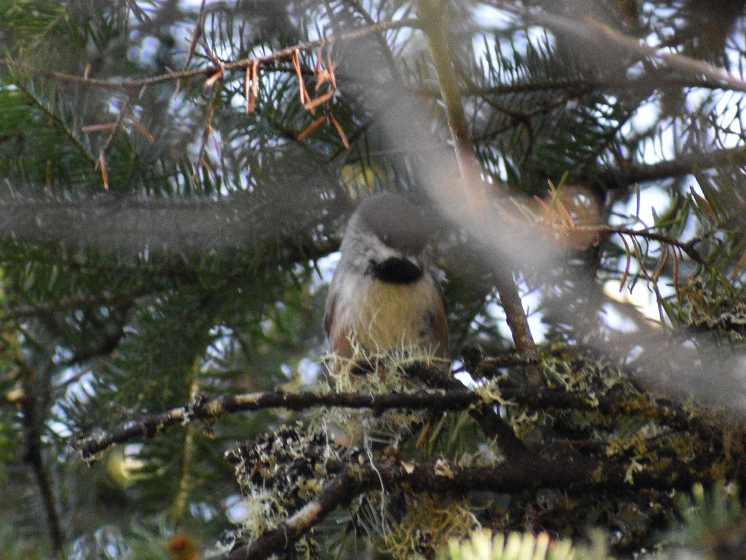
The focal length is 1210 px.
Please report the distance between the lens and the thin twig @ (649, 238). Answer in centimeters. Leave out the unit.
=> 49.9
Which is nearer in depth, the boreal chickadee or the branch with lichen @ (402, 400)?
=> branch with lichen
the point at (682, 415) further from lens than the point at (297, 167)
Return a boolean.
=> false
How far away does the point at (679, 333) sit from the point where this was shot (centimeters)? Leave out the unit.
=> 51.5
Can you tell how far the point at (686, 141) is from the camera (centimeters)? Leave out the unit.
=> 65.8
Based on this photo, what's the distance between the boreal chickadee @ (385, 284) and the thin twig @ (649, 238) (centimeters)? Leave out the unit.
=> 22.8
Tell me how far it is between the branch with lichen @ (402, 400) and the point at (297, 167). Answer in centimeters. Leave out the unit.
=> 17.7
